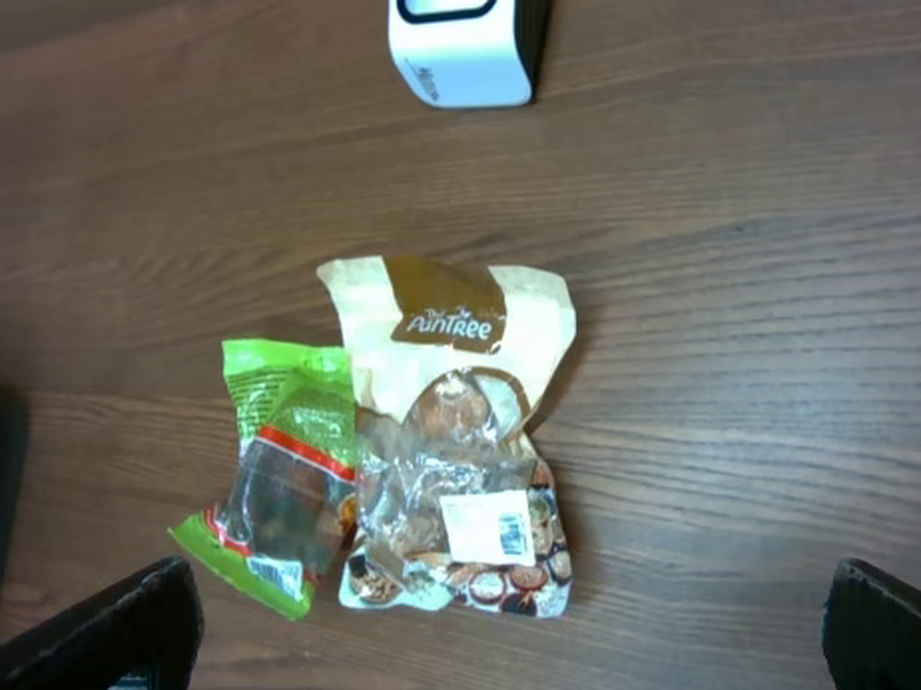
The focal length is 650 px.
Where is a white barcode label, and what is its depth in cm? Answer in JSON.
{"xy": [485, 517], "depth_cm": 34.9}
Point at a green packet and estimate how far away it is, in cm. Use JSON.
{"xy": [268, 537], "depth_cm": 39.0}
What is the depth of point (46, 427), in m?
0.57
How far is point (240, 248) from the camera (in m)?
0.52
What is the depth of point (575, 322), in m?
0.36
